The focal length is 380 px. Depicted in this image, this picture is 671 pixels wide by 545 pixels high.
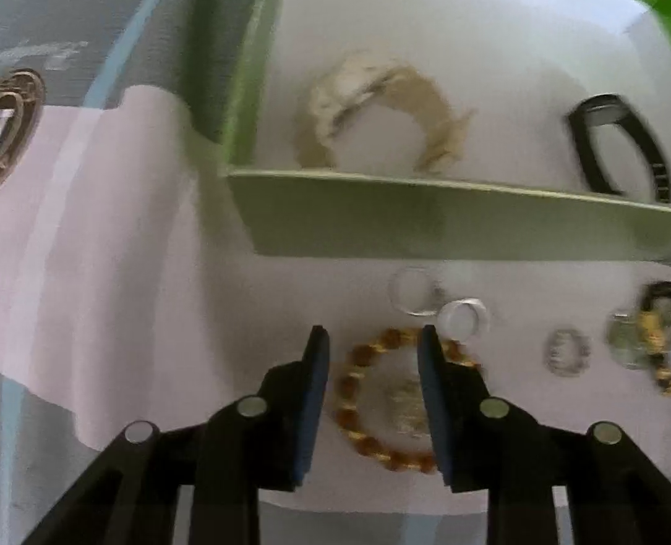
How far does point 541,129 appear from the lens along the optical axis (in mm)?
167

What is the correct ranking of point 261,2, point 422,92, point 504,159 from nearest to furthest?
point 261,2 < point 422,92 < point 504,159

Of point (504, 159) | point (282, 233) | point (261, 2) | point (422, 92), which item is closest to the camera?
point (261, 2)

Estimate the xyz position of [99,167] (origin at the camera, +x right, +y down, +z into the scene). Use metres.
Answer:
(-0.106, -0.044, 0.141)

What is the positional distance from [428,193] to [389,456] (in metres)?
0.10

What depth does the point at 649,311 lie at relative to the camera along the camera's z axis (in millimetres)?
151

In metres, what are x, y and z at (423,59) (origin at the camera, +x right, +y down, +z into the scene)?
(0.043, -0.108, 0.168)

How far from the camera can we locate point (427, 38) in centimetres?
17.1

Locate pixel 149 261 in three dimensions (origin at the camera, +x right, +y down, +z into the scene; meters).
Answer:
(-0.064, -0.003, 0.121)

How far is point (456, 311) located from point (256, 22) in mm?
124

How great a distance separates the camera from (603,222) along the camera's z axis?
0.316 feet

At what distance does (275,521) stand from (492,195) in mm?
134

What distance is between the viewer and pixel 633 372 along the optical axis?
0.484ft

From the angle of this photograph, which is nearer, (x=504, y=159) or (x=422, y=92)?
(x=422, y=92)

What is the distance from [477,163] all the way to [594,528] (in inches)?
5.97

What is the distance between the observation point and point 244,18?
161 mm

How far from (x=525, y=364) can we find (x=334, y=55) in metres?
0.17

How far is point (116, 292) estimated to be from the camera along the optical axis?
0.12 meters

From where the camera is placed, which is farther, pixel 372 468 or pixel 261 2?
pixel 372 468

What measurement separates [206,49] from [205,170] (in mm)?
68

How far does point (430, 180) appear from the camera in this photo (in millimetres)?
76

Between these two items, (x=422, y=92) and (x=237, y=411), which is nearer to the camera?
(x=237, y=411)

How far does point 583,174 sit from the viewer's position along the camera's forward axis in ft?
0.51
